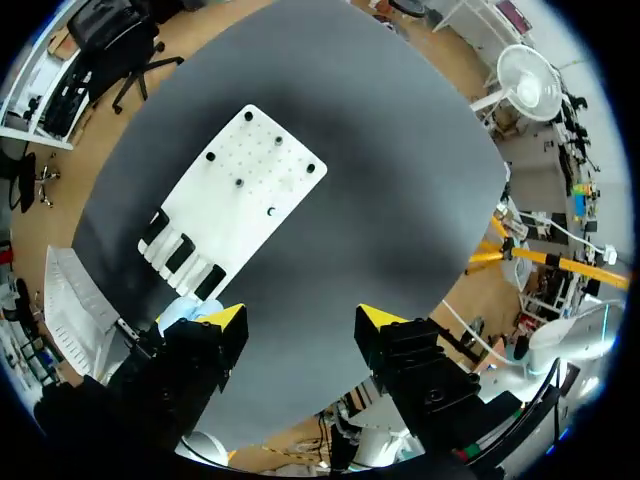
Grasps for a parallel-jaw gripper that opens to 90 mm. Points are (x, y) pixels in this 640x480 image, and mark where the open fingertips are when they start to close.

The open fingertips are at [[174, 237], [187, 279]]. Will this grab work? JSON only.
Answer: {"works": true}

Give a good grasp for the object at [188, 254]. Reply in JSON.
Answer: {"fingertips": [[175, 242], [195, 262]]}

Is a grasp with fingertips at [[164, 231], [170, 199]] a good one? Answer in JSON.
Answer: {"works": false, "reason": "finger_hits_object"}

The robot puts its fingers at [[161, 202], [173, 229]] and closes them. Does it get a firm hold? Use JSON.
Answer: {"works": true}

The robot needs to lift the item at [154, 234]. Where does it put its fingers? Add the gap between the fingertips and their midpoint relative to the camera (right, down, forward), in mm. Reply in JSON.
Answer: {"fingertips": [[151, 217], [167, 235]], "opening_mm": 42, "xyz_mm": [-227, -10, 266]}

